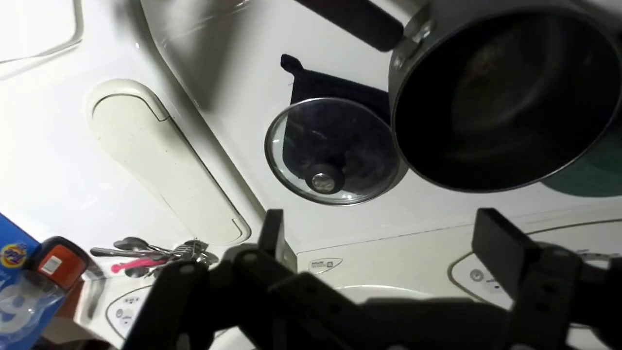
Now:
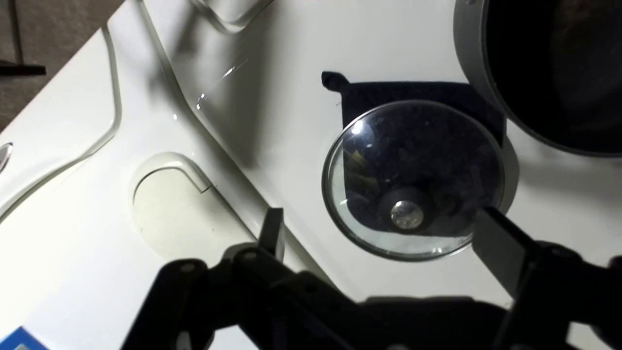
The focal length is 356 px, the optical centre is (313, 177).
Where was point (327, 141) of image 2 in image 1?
[274, 109]
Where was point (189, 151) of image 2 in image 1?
[151, 83]
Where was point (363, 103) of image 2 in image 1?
[310, 89]
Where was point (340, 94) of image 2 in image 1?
[293, 76]
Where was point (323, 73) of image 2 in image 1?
[283, 55]
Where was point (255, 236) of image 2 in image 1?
[202, 162]
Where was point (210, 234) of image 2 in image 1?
[164, 154]
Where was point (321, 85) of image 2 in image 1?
[279, 65]
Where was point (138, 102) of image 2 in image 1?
[104, 27]
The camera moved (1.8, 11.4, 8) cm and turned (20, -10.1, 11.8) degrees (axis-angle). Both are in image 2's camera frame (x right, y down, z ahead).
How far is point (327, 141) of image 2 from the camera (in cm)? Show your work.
Same point in image 1: (274, 109)
Lens distortion: small
Without the rotation = (274, 109) rotated by (-20, 10.1, -11.8) degrees = (337, 237)
Shift in y = 237 - 141 = 96 px
Pixels from centre = 237 - 177 = 60 px
Depth = (focal length * move down - pixels from centre * move ahead) / shift = (356 * 11.4 - 60 * 8) / 96 = (4058.4 - 480) / 96 = 3578.4 / 96 = 37.3 cm
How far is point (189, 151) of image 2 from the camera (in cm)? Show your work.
Same point in image 1: (151, 83)
Lens distortion: small
Without the rotation = (151, 83) rotated by (-20, 10.1, -11.8) degrees = (222, 237)
Shift in y = 237 - 151 = 86 px
Pixels from centre = 237 - 177 = 60 px
Depth = (focal length * move down - pixels from centre * move ahead) / shift = (356 * 11.4 - 60 * 8) / 86 = (4058.4 - 480) / 86 = 3578.4 / 86 = 41.6 cm
